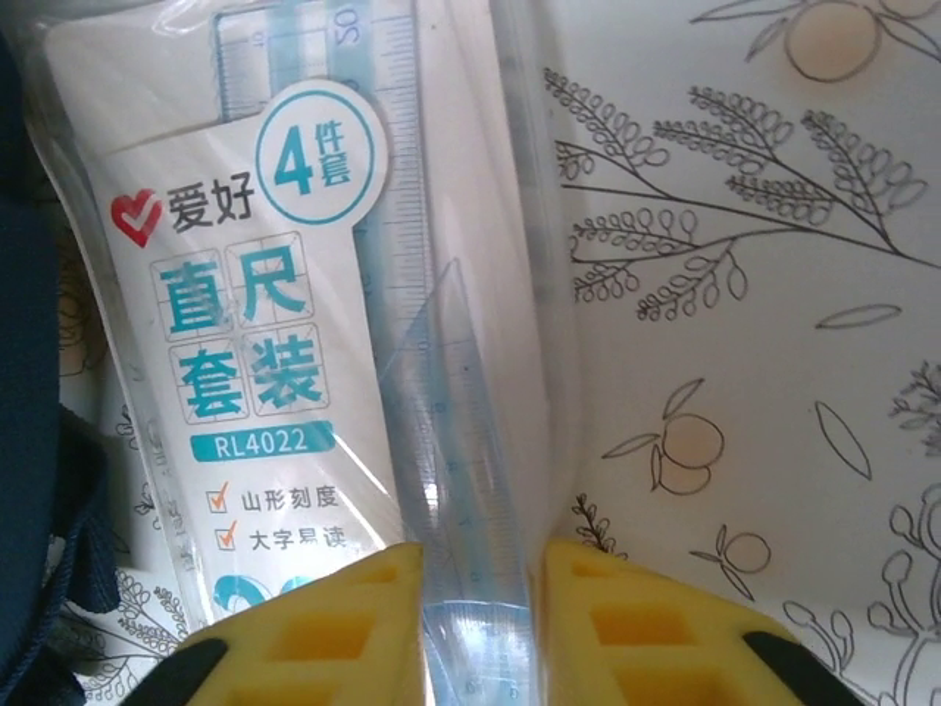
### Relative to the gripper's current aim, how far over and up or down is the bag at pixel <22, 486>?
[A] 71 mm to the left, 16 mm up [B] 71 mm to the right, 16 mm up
[A] 71 mm to the left, 16 mm up

